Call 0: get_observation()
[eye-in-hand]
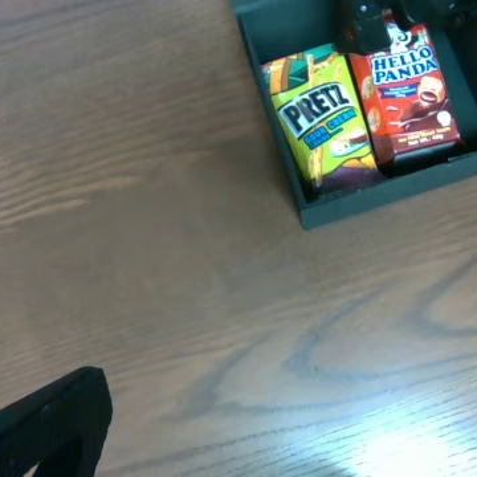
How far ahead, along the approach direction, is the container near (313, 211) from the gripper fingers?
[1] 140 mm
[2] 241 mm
[2] 241 mm

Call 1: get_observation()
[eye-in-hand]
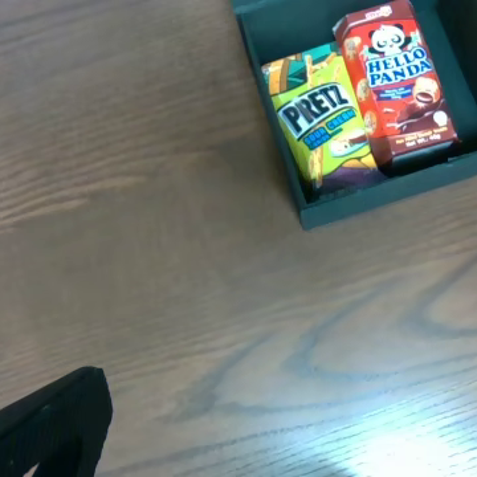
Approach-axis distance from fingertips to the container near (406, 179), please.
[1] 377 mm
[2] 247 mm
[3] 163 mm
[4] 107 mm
[2] 247 mm

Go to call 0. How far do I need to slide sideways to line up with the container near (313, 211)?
right by 8 mm

